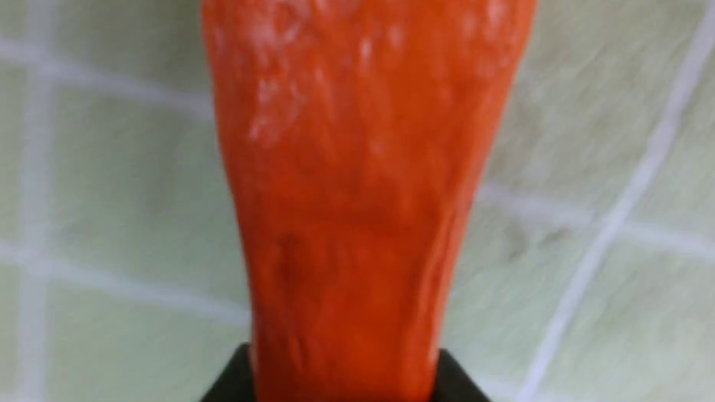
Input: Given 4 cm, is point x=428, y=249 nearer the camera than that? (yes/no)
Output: no
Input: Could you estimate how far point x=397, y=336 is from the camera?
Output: 8 cm
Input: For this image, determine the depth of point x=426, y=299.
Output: 8 cm
